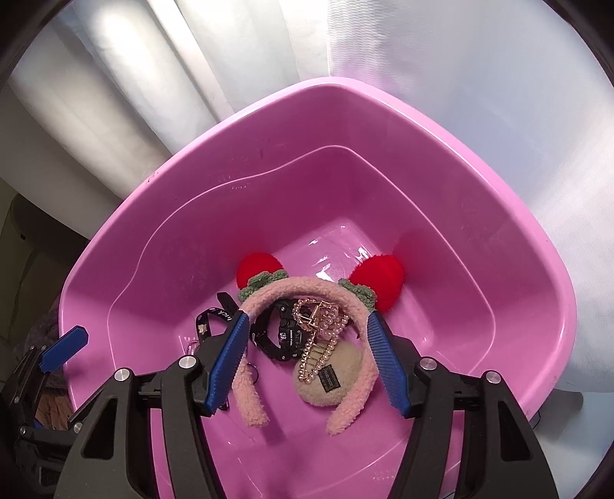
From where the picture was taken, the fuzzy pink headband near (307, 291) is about 0.22 m away.
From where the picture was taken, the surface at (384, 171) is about 0.17 m away.
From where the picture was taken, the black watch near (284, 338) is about 0.22 m away.
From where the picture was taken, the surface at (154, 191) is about 0.16 m away.
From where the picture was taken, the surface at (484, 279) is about 0.12 m away.
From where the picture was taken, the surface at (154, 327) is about 0.26 m away.
